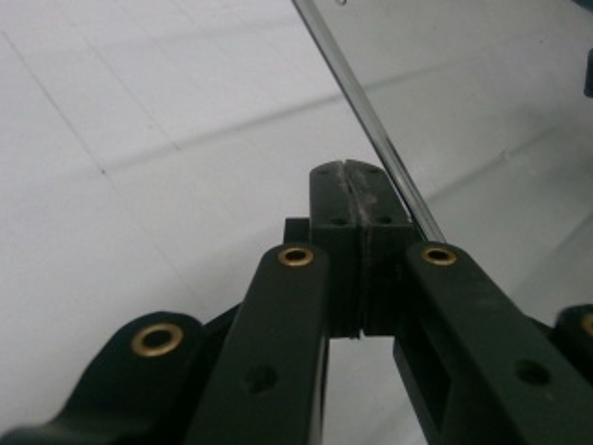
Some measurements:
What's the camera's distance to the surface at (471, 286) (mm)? 67
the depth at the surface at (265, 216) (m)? 0.161
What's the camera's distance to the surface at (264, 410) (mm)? 47
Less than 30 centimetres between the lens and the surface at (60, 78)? yes
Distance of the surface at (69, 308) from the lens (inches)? 4.9
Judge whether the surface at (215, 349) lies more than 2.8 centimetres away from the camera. yes
